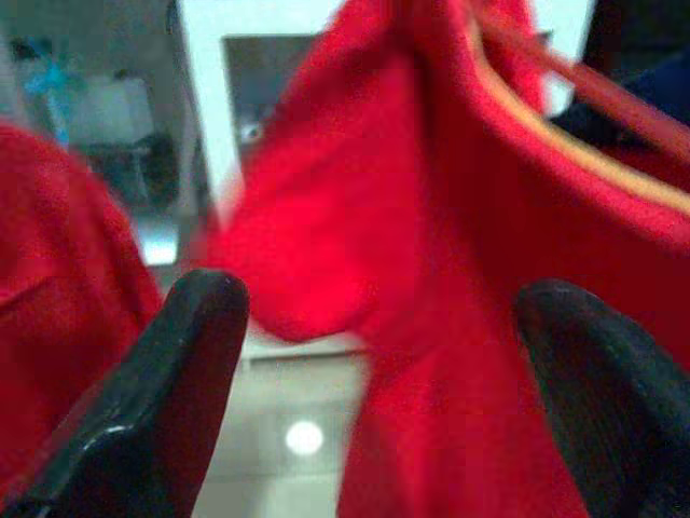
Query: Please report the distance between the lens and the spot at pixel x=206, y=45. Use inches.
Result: That's 28.3in.
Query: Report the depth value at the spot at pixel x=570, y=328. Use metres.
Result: Estimated at 0.081m.
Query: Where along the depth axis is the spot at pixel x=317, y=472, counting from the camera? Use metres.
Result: I'd estimate 0.834m.
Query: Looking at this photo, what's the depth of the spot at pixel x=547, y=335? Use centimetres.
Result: Close to 8.8cm.
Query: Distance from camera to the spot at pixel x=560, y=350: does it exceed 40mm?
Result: Yes.
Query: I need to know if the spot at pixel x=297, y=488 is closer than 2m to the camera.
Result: Yes.
